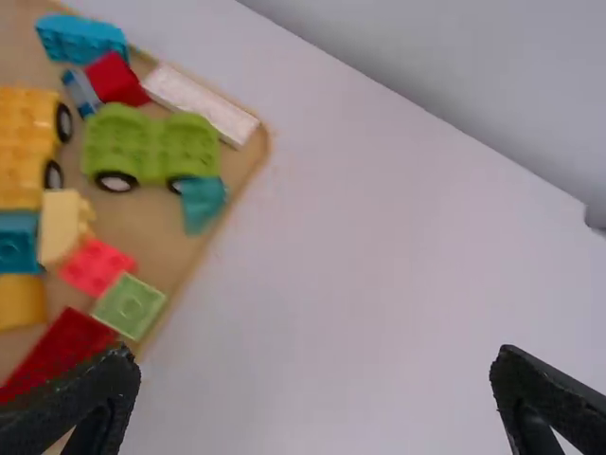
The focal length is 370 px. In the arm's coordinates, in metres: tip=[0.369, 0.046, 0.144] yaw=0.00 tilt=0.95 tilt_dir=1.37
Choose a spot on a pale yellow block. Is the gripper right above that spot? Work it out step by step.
Pale yellow block: pixel (62, 227)
Going straight down, the gripper lands at: (241, 395)
Offset right in the image ≈ -0.122 m
Offset up in the image ≈ 0.092 m
Image right, in the arm's axes = (cos(yaw), sin(yaw)) = (cos(0.00), sin(0.00)) = (1.000, 0.000)
Image up, in the arm's axes = (-sin(yaw), cos(yaw)) = (0.000, 1.000)
Move = offset right × image right + offset up × image up = -0.122 × (1.000, 0.000) + 0.092 × (0.000, 1.000) = (-0.122, 0.092) m
New position = tip + move = (0.369, 0.046) + (-0.122, 0.092) = (0.247, 0.138) m
Length of the move = √((-0.122)² + 0.092²) = 0.153 m
Lined up (within 0.02 m)? 0.153 ≥ 0.02, so no
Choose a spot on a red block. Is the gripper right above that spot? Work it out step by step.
Red block: pixel (66, 354)
Going straight down, the gripper lands at: (241, 395)
Offset right in the image ≈ -0.105 m
Offset up in the image ≈ 0.019 m
Image right, in the arm's axes = (cos(yaw), sin(yaw)) = (cos(0.00), sin(0.00)) = (1.000, 0.000)
Image up, in the arm's axes = (-sin(yaw), cos(yaw)) = (0.000, 1.000)
Move = offset right × image right + offset up × image up = -0.105 × (1.000, 0.000) + 0.019 × (0.000, 1.000) = (-0.105, 0.019) m
New position = tip + move = (0.369, 0.046) + (-0.105, 0.019) = (0.264, 0.065) m
Length of the move = √((-0.105)² + 0.019²) = 0.107 m
Lined up (within 0.02 m)? 0.107 ≥ 0.02, so no
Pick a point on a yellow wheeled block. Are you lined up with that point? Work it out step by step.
Yellow wheeled block: pixel (24, 146)
Going straight down, the gripper lands at: (241, 395)
Offset right in the image ≈ -0.160 m
Offset up in the image ≈ 0.148 m
Image right, in the arm's axes = (cos(yaw), sin(yaw)) = (cos(0.00), sin(0.00)) = (1.000, 0.000)
Image up, in the arm's axes = (-sin(yaw), cos(yaw)) = (0.000, 1.000)
Move = offset right × image right + offset up × image up = -0.160 × (1.000, 0.000) + 0.148 × (0.000, 1.000) = (-0.160, 0.148) m
New position = tip + move = (0.369, 0.046) + (-0.160, 0.148) = (0.209, 0.194) m
Length of the move = √((-0.160)² + 0.148²) = 0.218 m
Lined up (within 0.02 m)? 0.218 ≥ 0.02, so no
